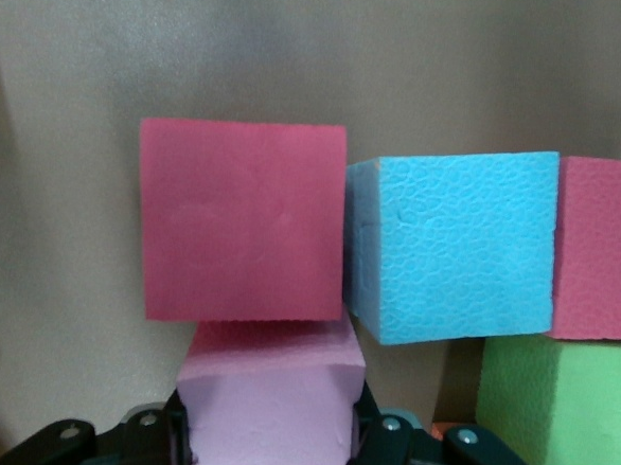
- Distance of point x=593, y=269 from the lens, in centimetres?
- 13 cm
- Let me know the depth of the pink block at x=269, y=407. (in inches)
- 5 in
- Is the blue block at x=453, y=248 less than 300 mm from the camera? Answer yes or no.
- yes
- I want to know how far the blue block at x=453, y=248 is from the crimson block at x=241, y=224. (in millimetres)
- 65 mm
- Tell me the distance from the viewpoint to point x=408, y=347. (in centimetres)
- 19 cm
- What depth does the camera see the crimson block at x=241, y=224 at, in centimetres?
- 12 cm
